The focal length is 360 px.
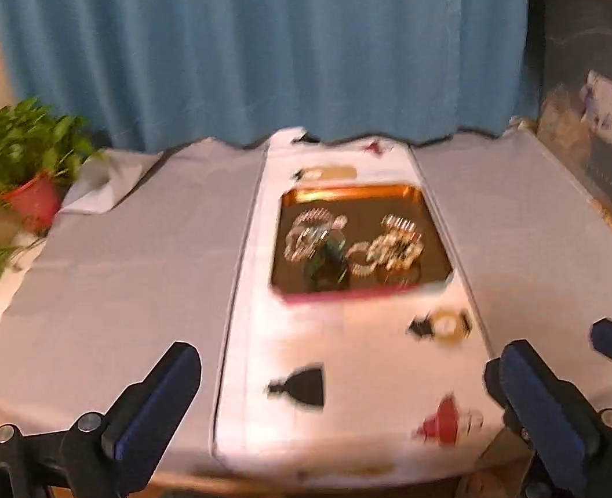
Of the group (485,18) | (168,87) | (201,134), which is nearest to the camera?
(485,18)

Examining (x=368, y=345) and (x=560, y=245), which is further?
(x=560, y=245)

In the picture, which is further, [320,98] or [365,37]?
[320,98]

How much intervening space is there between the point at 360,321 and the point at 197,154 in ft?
1.993

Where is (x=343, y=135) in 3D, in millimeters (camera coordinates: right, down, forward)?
(79, -249, 756)

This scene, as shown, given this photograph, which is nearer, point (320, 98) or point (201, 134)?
point (320, 98)

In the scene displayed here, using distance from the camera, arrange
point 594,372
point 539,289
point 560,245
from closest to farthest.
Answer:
point 594,372 → point 539,289 → point 560,245

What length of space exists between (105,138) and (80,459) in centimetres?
88.3

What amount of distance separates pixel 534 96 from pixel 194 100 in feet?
2.730

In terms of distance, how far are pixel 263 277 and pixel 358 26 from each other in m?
0.505

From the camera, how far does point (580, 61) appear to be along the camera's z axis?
1.547 ft

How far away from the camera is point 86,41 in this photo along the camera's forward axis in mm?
579

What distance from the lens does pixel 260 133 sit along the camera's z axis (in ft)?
2.610

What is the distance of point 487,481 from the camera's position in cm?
58.9

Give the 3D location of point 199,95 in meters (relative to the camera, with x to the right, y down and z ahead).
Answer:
(-0.258, -0.353, 0.756)

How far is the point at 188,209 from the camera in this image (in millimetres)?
666

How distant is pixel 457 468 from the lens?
1.298 ft

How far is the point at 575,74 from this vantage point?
1.653ft

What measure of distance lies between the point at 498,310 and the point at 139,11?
0.846 m

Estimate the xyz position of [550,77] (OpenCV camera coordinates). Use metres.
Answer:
(0.552, -0.398, 0.608)

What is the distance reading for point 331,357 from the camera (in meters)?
0.403

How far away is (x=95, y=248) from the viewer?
0.614 metres

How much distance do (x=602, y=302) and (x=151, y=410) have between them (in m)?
0.548
